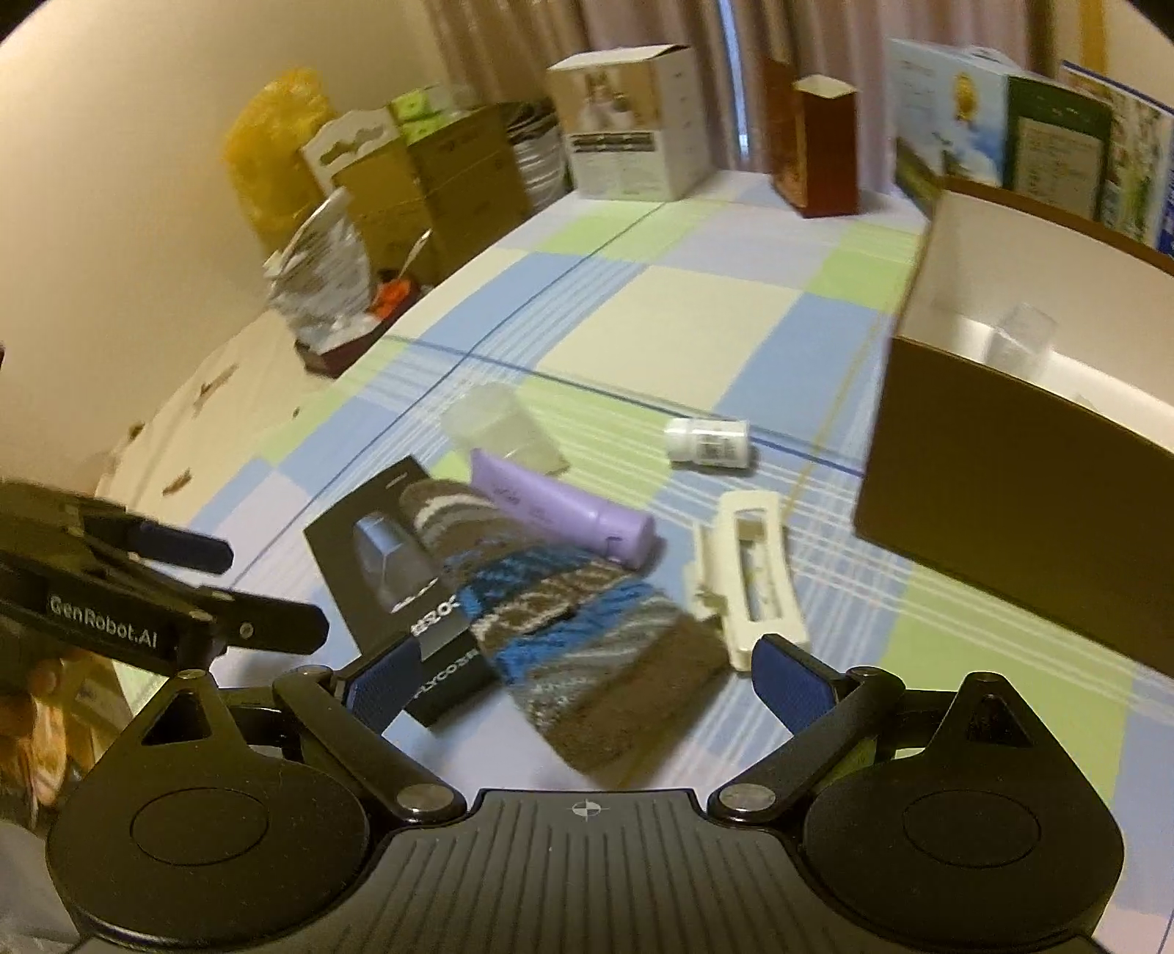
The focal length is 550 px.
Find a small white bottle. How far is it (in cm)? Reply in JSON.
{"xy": [690, 439], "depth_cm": 30.0}
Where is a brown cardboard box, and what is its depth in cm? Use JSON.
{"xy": [454, 183], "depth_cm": 108.5}
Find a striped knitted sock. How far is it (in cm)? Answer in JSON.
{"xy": [588, 647], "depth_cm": 20.3}
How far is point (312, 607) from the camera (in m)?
0.180
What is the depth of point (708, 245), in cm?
47.8
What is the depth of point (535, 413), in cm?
37.5
